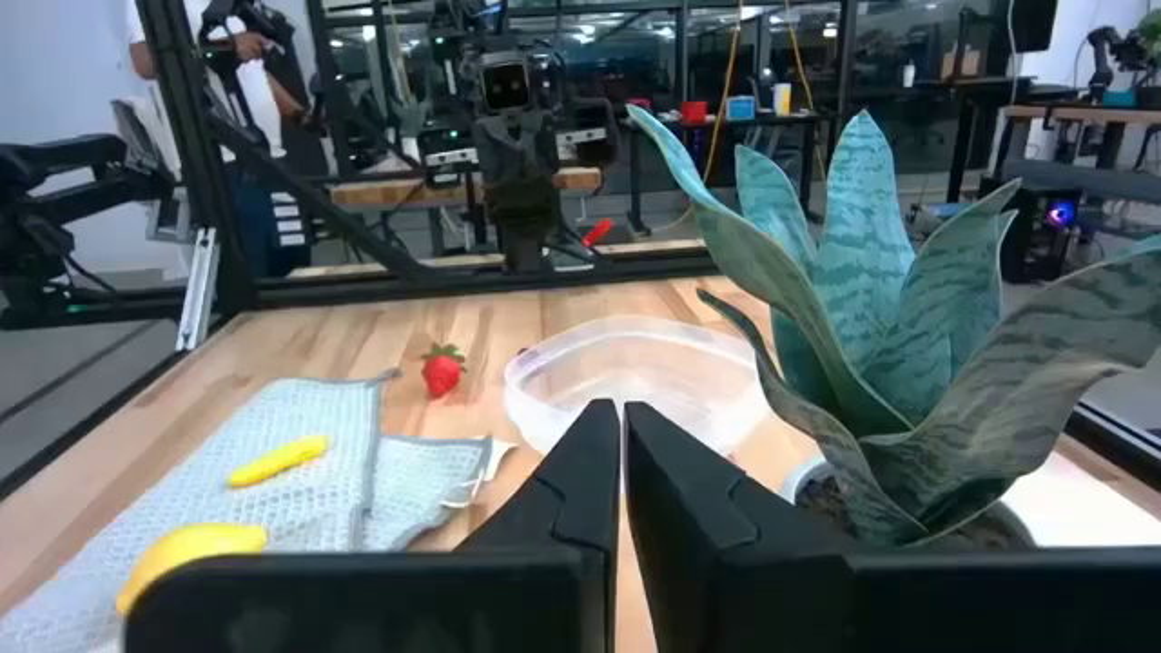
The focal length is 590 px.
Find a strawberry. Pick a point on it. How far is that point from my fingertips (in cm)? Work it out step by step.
Where the fingertips would meet: pixel (635, 426), depth ≈ 10.9 cm
Strawberry: pixel (445, 369), depth ≈ 49.7 cm
Forward = object depth − fingertip depth = 49.7 − 10.9 = 38.8 cm
Right of the fingertips ≈ -12.2 cm
Down from the fingertips ≈ 1.8 cm
Total distance = √(forward² + right² + down²) = √(38.8² + (-12.2)² + 1.8²) = 40.7 cm
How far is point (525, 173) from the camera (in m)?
0.55
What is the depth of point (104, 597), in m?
0.30
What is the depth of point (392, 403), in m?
0.49
